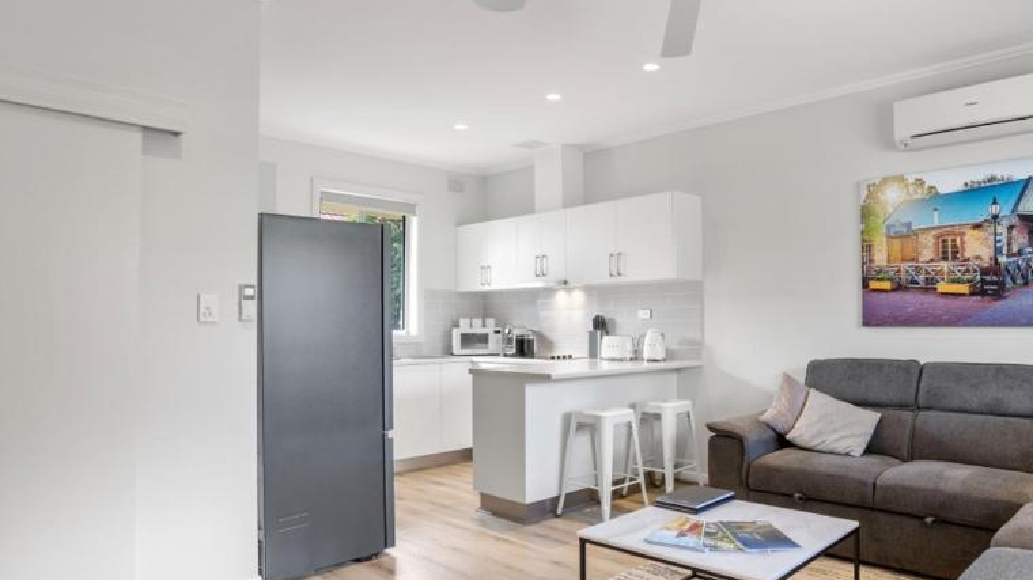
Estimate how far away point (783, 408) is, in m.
4.039
